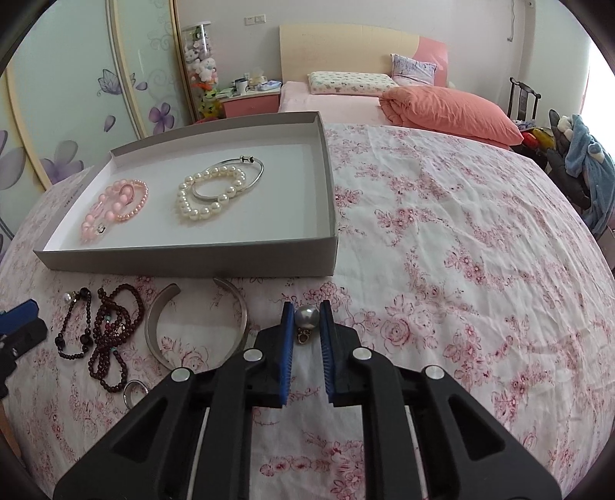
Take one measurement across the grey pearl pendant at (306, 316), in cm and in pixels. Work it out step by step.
Physical size ≈ 1.3 cm
Edges: (306, 305), (306, 329)
Apparent size = 329 − 305 = 24 px
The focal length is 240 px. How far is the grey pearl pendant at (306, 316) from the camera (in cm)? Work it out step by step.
Distance from the camera = focal length × physical size / apparent size = 240 × 1.3 / 24 = 13.0 cm
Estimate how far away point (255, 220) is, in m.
0.18
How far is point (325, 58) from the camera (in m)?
1.48
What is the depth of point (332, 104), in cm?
122.8
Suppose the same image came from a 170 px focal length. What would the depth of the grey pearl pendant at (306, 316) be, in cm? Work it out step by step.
Distance from the camera = focal length × physical size / apparent size = 170 × 1.3 / 24 = 9.2 cm
